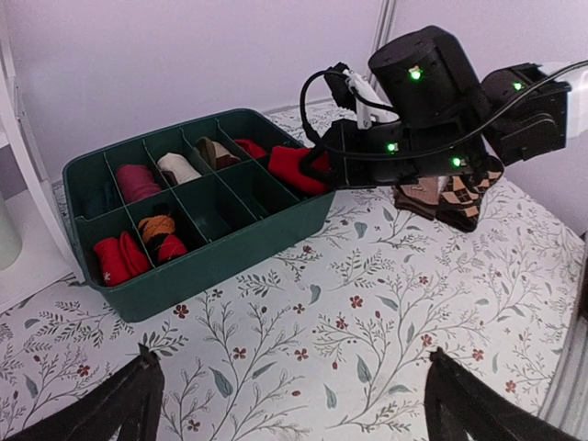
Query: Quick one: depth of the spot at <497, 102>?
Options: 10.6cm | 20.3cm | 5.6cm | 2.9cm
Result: 20.3cm
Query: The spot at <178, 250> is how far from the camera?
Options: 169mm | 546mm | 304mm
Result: 304mm
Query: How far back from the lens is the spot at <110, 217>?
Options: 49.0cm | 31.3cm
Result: 31.3cm
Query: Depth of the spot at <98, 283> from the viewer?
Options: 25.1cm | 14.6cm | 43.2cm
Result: 25.1cm
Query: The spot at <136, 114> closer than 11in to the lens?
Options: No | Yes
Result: No
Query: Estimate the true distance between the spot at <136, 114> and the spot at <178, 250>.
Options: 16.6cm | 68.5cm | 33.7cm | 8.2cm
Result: 33.7cm
